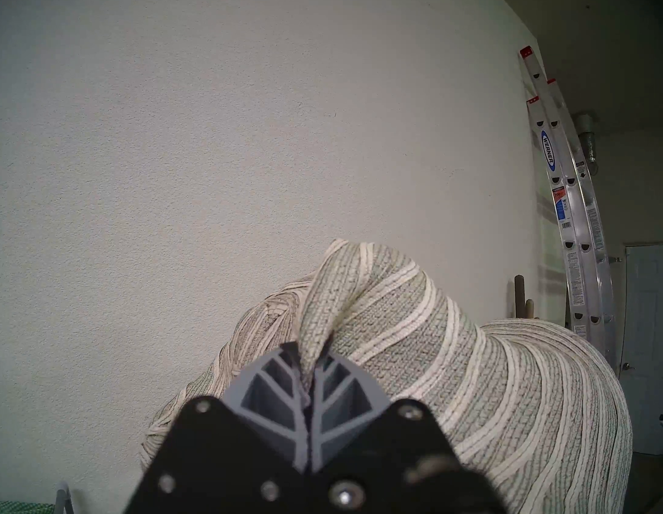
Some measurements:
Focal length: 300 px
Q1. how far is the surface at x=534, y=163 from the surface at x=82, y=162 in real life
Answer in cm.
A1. 170.0

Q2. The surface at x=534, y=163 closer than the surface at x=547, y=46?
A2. Yes.

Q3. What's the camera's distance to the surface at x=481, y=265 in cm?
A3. 100.2

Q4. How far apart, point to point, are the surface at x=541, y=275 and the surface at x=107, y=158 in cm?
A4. 162.6

